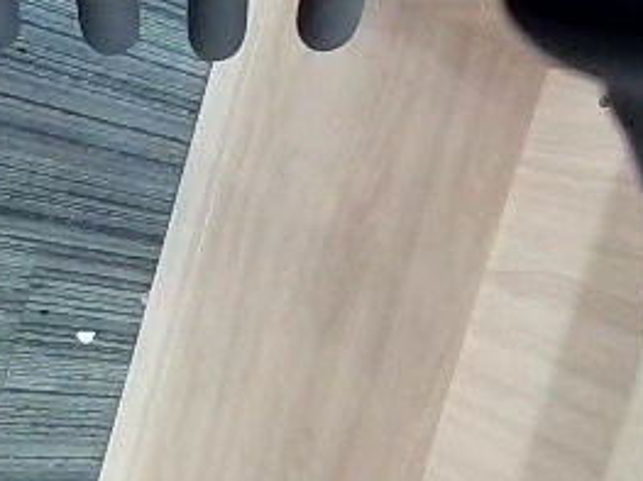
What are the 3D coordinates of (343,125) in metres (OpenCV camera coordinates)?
(0.018, -0.105, 0.669)

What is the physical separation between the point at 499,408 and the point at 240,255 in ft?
1.041

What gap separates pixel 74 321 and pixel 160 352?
8.3cm

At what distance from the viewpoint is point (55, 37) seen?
569mm

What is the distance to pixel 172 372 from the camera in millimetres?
635

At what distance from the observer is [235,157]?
61.6 centimetres

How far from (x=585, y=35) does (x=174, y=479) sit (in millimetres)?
669

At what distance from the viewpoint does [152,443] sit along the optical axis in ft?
2.120

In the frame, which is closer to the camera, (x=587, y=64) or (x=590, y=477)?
(x=587, y=64)

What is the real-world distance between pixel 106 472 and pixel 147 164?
0.944ft

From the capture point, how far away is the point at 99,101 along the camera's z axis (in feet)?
1.988

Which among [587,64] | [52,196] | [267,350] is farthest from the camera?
[267,350]

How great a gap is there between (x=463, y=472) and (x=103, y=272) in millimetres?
419

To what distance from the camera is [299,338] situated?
0.704 meters

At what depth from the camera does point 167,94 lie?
0.644 metres

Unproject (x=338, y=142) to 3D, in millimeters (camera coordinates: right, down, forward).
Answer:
(13, -90, 671)

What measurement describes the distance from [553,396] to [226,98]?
0.410m

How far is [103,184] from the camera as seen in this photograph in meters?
0.628

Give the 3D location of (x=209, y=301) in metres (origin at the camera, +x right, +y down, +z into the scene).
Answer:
(-0.098, 0.052, 0.638)

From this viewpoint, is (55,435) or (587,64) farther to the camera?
(55,435)

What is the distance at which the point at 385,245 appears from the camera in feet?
2.412

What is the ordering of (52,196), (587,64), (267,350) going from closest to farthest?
1. (587,64)
2. (52,196)
3. (267,350)
